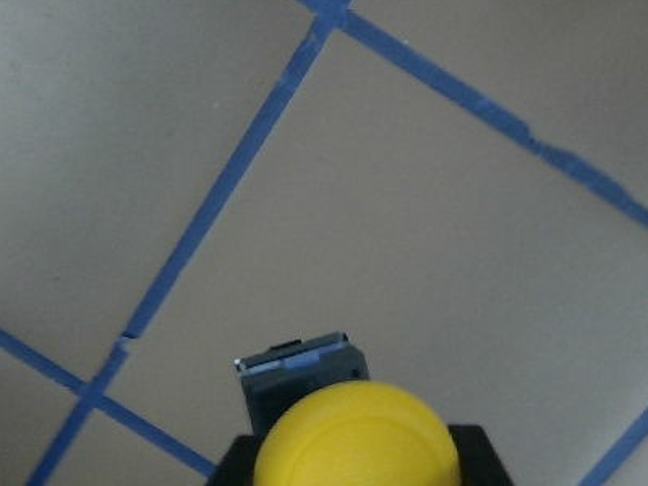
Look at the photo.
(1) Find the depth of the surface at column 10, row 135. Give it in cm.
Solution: Relative to the camera, the surface at column 10, row 135 sits at a depth of 37.3 cm.
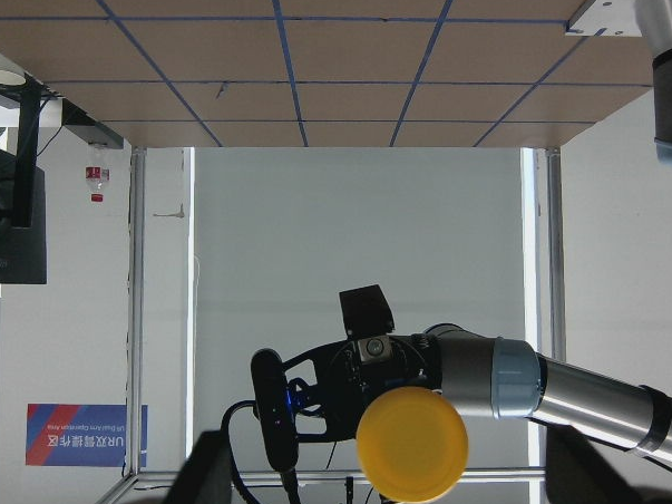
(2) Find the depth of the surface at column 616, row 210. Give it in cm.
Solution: Relative to the camera, the surface at column 616, row 210 sits at a depth of 246.3 cm.
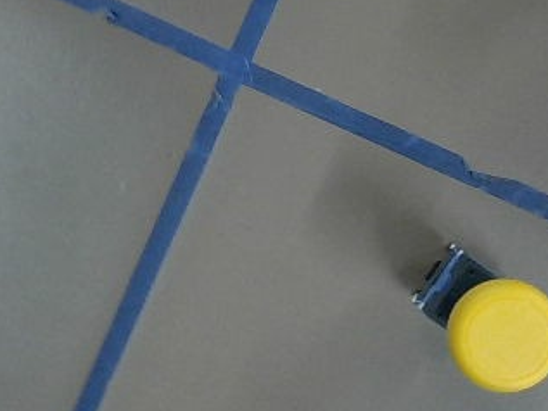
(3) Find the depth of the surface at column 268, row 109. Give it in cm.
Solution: Relative to the camera, the surface at column 268, row 109 sits at a depth of 34.1 cm.
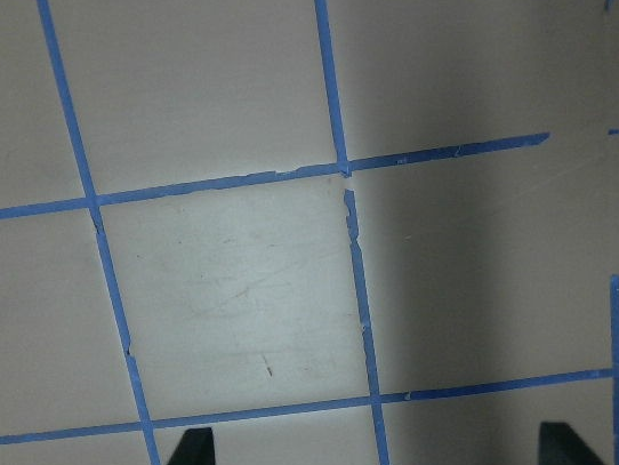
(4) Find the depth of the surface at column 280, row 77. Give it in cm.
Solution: Relative to the camera, the surface at column 280, row 77 sits at a depth of 47.4 cm.
